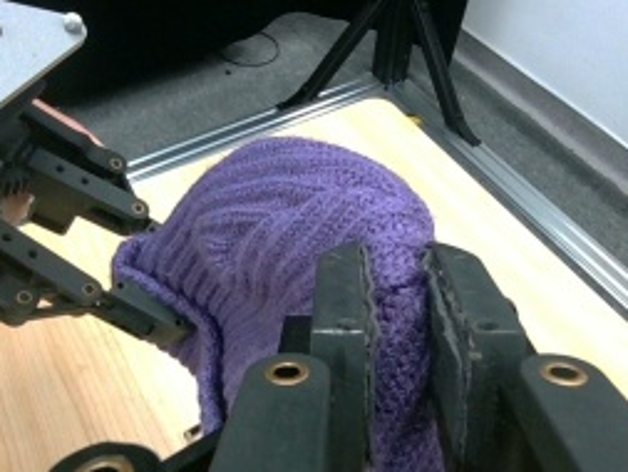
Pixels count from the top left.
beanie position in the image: [259, 227]
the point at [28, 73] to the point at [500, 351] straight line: 161 millimetres
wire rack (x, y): not in view
